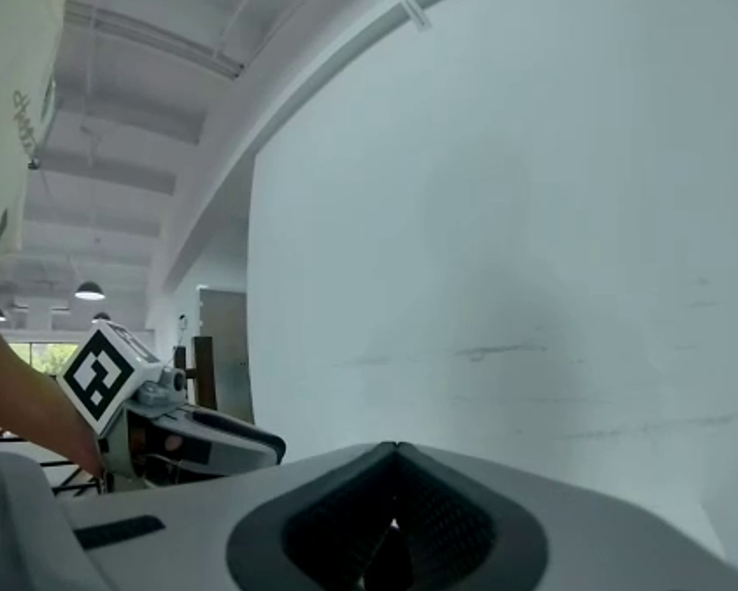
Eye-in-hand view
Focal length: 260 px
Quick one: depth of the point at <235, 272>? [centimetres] 404.2
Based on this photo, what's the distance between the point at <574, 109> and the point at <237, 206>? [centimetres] 188.9
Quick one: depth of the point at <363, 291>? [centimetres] 64.4
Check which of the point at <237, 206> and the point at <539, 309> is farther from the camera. point at <237, 206>
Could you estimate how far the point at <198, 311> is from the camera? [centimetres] 373.3
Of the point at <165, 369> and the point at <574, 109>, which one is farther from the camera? point at <574, 109>
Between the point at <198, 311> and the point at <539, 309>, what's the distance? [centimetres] 441.8
